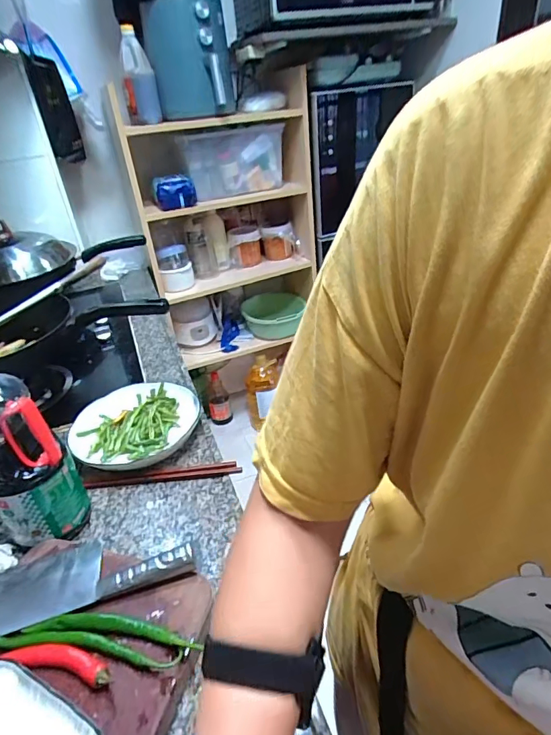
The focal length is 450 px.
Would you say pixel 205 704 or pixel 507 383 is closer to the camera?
pixel 507 383

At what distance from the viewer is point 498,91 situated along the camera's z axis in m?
0.186

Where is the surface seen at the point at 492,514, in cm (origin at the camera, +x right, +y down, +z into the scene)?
(11.3, 7.7, 23.4)

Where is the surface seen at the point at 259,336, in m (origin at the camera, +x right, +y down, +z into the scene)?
(-0.070, -0.131, 1.912)

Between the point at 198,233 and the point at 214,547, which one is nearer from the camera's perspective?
the point at 214,547

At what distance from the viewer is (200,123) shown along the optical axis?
4.818ft

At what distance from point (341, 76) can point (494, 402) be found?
167.8 cm

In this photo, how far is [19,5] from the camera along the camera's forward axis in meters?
1.291

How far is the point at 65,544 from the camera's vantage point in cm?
58.6

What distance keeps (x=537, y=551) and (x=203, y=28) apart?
1.476 meters

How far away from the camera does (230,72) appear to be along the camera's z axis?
4.508 feet

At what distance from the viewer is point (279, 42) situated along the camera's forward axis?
140.4 centimetres

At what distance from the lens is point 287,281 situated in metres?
1.869

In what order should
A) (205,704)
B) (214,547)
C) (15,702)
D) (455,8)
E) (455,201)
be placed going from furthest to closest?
1. (455,8)
2. (214,547)
3. (15,702)
4. (205,704)
5. (455,201)

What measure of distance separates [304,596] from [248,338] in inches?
65.55

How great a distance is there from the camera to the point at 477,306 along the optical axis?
20.0cm

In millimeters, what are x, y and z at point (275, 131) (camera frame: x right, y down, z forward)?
(1, -836, 1584)

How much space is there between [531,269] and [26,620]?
0.611 meters

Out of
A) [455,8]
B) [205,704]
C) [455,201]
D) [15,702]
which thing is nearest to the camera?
[455,201]

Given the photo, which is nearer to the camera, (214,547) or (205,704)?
(205,704)

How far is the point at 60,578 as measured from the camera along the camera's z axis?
547 mm

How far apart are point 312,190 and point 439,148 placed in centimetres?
162.1

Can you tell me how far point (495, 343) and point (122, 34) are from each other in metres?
1.790
